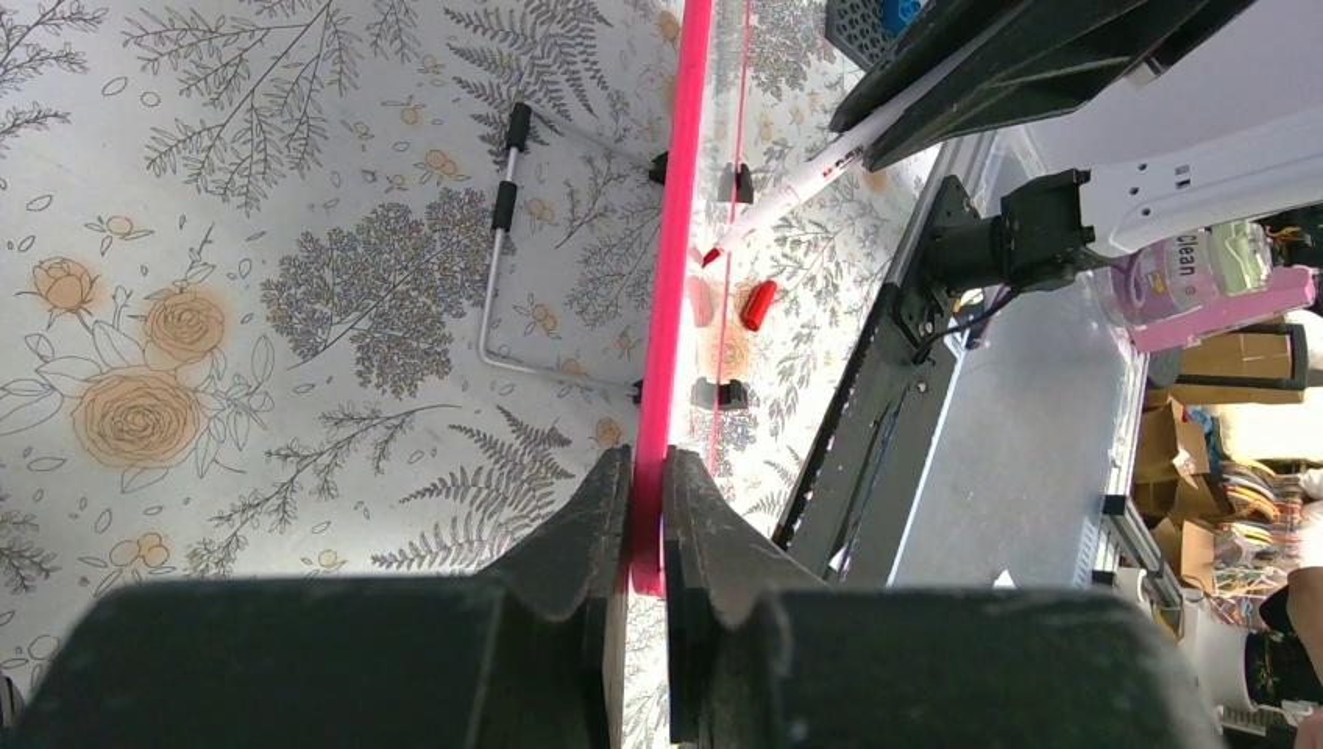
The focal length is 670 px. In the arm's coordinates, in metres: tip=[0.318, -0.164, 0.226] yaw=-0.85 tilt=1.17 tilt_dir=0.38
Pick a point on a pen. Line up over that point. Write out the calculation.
Pen: at (824, 167)
Going straight down, the gripper lands at: (382, 484)
Offset right in the picture ≈ 0.063 m
Offset up in the picture ≈ 0.091 m
Picture right, in the arm's axes = (cos(yaw), sin(yaw)) = (cos(-0.85), sin(-0.85)) = (0.660, -0.751)
Picture up, in the arm's axes = (-sin(yaw), cos(yaw)) = (0.751, 0.660)
Move = offset right · picture right + offset up · picture up = 0.063 · (0.660, -0.751) + 0.091 · (0.751, 0.660) = (0.110, 0.013) m
Target = tip + move = (0.318, -0.164) + (0.110, 0.013) = (0.428, -0.151) m
Length of the move = √(0.110² + 0.013²) = 0.111 m
Lined up before the move (within 0.02 m)? 0.111 ≥ 0.02, so no
